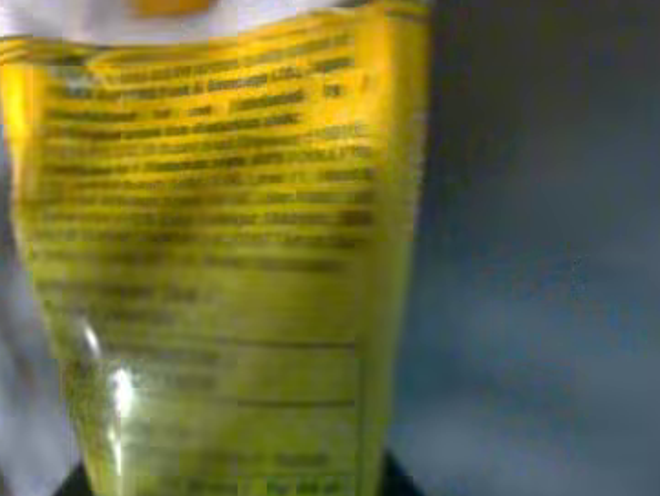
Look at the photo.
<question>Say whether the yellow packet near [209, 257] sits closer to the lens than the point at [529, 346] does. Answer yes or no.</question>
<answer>Yes</answer>
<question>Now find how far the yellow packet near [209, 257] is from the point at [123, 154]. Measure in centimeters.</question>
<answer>Looks like 1.6 centimeters.</answer>
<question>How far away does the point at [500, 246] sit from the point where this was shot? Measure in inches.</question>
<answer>Close to 4.3 inches.</answer>
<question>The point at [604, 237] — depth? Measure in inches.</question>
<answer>Looks like 4.3 inches.</answer>
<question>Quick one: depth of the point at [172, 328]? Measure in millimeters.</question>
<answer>I'd say 64 millimeters.</answer>
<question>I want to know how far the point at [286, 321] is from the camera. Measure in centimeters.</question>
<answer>Approximately 6.4 centimeters.</answer>
